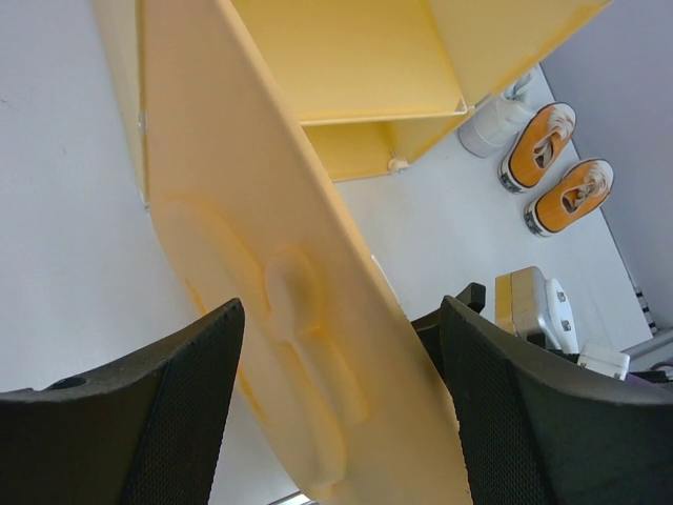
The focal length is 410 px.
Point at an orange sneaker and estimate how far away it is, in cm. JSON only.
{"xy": [583, 189], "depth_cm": 68.0}
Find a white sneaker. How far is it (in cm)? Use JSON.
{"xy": [494, 126], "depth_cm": 62.9}
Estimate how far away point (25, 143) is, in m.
0.432
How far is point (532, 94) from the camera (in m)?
0.808
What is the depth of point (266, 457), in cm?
43.3
